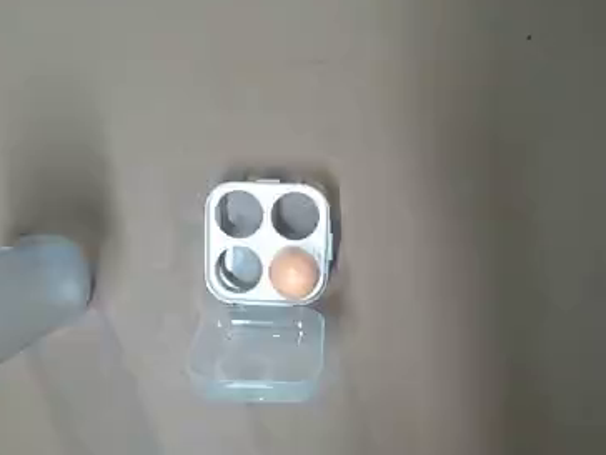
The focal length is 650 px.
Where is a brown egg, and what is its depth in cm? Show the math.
Location: (295, 270)
Edge pixels: (273, 258), (313, 288)
Apparent size = sqrt((313 - 273)^2 + (288 - 258)^2) = 50 px
True size: about 4.2 cm
Depth = focal length * true size / apparent size = 650 * 4.2 / 50 = 54.6 cm
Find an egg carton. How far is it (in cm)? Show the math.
Location: (255, 217)
Edge pixels: (205, 243), (332, 243)
Apparent size = 332 - 205 = 127 px
True size: about 10.7 cm
Depth = focal length * true size / apparent size = 650 * 10.7 / 127 = 54.8 cm
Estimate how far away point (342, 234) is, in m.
0.57
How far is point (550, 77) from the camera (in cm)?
53.0
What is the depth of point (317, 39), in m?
0.54
